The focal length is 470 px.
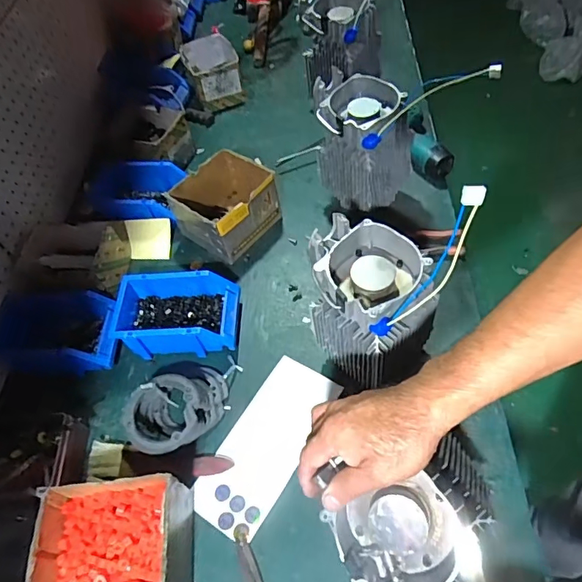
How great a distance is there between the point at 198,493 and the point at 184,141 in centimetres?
66.8

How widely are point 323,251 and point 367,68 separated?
562 mm

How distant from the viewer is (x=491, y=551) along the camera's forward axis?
0.540 metres

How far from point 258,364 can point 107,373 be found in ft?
0.792

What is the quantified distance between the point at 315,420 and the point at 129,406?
28.7cm

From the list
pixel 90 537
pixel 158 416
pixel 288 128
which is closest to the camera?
pixel 90 537

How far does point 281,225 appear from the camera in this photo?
878 millimetres

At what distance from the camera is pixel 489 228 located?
5.394 feet

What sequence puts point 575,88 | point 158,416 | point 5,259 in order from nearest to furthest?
point 158,416 → point 5,259 → point 575,88

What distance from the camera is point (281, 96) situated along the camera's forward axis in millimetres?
1116

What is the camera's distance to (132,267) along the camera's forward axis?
85.5 centimetres

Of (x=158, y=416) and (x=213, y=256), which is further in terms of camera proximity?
(x=213, y=256)

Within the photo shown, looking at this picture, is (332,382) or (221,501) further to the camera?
(332,382)

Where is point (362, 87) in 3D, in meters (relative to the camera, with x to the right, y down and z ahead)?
(0.117, -0.333, 0.773)

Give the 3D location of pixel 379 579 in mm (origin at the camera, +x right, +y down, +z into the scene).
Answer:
(80, 263, 431)

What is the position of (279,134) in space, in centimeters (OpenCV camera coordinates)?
(-2.5, -34.3, 103.7)

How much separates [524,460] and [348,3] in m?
1.157

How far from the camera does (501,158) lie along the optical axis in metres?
1.922

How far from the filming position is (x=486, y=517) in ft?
1.444

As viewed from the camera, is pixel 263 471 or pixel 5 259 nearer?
pixel 263 471

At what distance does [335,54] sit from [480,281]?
92.4 centimetres

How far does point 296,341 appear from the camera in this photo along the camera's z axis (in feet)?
2.412

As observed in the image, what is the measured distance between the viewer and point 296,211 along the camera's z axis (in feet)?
2.921
